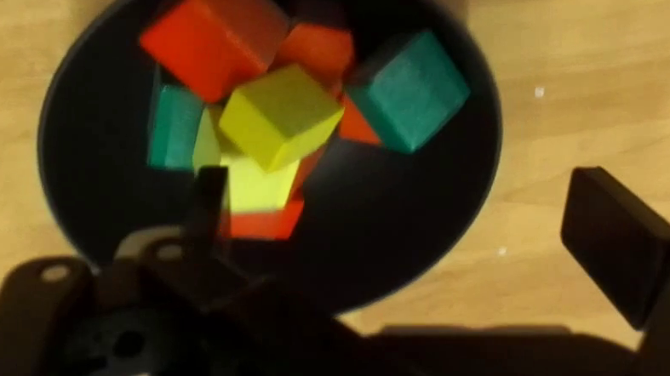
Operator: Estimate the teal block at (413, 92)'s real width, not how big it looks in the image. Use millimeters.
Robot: About 39mm.
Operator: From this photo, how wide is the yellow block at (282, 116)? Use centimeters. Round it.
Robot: About 4cm.
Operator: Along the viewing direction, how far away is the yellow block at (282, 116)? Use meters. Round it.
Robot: About 0.22m.
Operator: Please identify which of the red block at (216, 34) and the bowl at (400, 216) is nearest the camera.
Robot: The red block.
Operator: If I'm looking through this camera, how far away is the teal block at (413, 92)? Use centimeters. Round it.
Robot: About 23cm.
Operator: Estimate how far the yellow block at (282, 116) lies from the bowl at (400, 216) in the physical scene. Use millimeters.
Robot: About 91mm.
